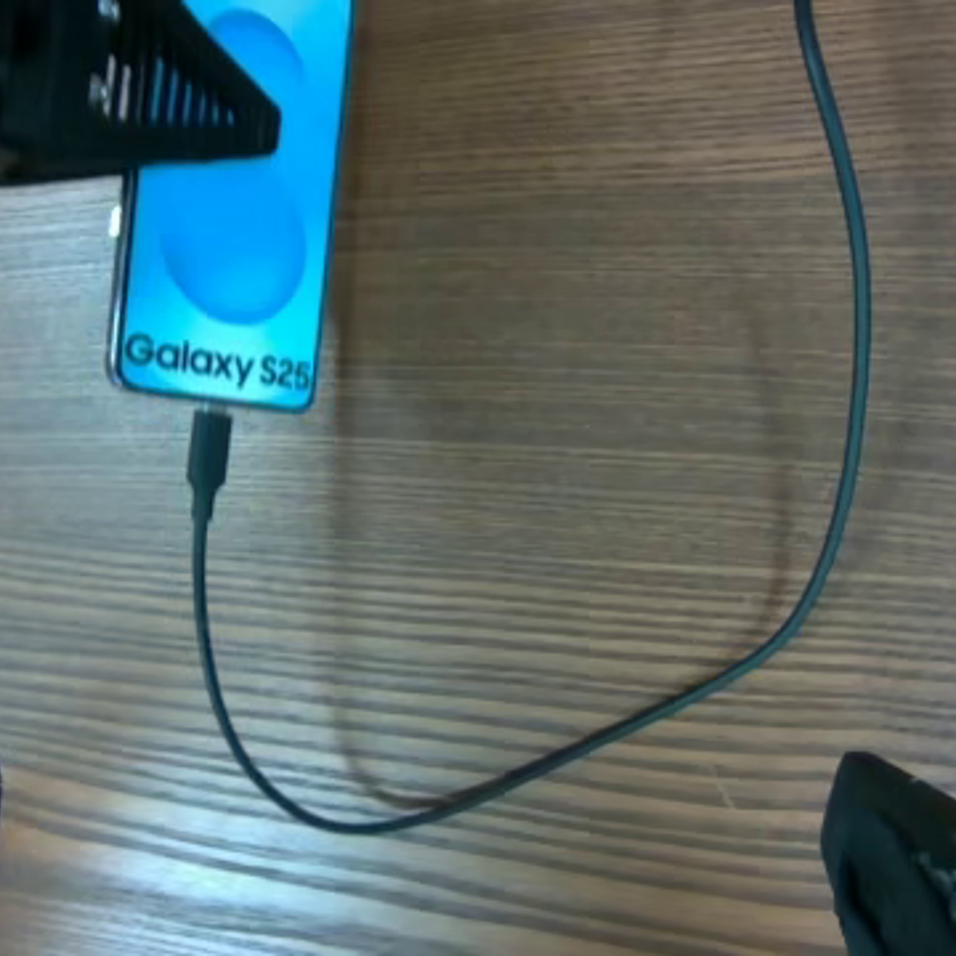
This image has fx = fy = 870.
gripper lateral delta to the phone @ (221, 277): Left by 0.059 metres
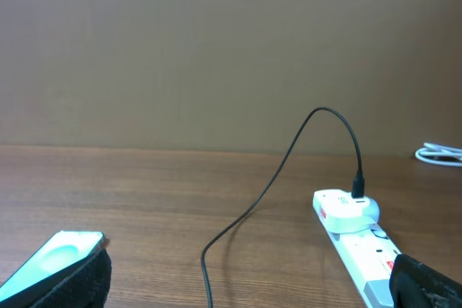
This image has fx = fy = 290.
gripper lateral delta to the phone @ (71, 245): Left by 0.224 metres
